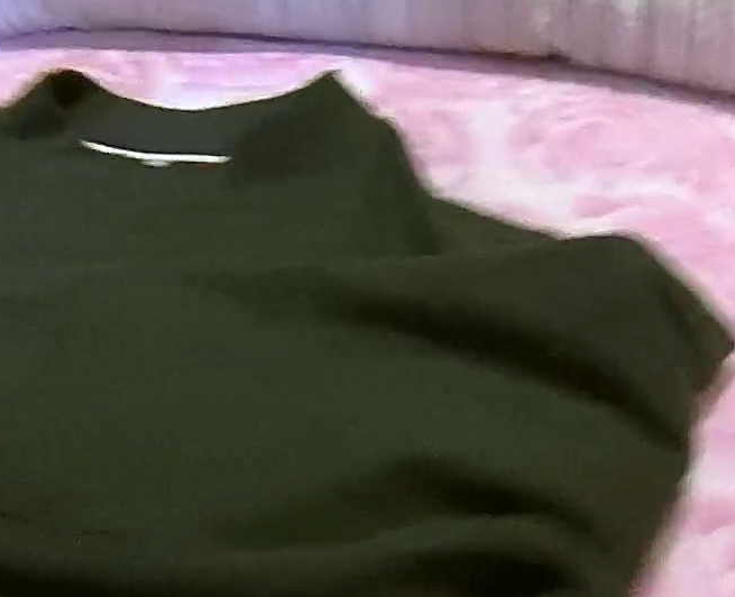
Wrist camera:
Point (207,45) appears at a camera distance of 19 inches.
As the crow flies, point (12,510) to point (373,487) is 4 inches.
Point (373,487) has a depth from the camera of 8 inches.
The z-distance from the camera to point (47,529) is 8 inches.
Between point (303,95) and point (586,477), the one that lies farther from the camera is point (303,95).
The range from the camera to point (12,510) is 8 inches.
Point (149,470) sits 8 inches from the camera.
